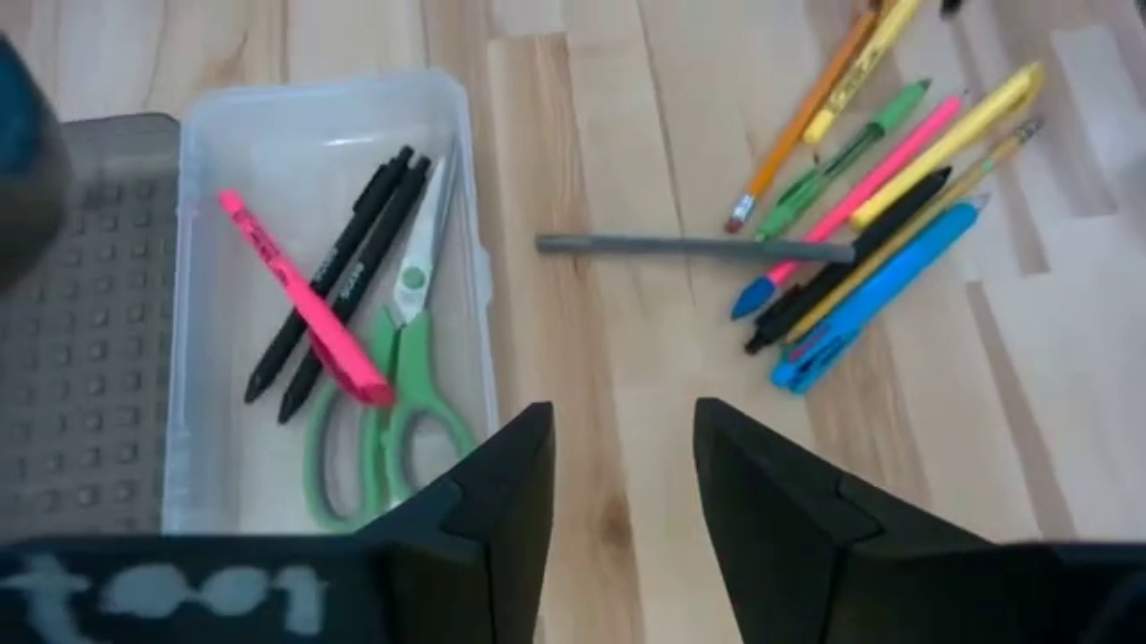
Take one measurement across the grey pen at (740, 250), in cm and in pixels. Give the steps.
Actual size ~ 15.0 cm
Endpoints: (536, 245), (852, 253)
Size in pixels = sqrt((852 - 536)**2 + (253 - 245)**2) = 316 px
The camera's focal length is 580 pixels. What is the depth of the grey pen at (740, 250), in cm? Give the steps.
Distance = focal length * actual size / size in pixels = 580 * 15.0 / 316 = 27.5 cm
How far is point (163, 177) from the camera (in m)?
0.30
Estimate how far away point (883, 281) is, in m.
0.27
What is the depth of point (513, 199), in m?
0.30
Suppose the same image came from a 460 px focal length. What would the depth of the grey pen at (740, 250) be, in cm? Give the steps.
Distance = focal length * actual size / size in pixels = 460 * 15.0 / 316 = 21.8 cm
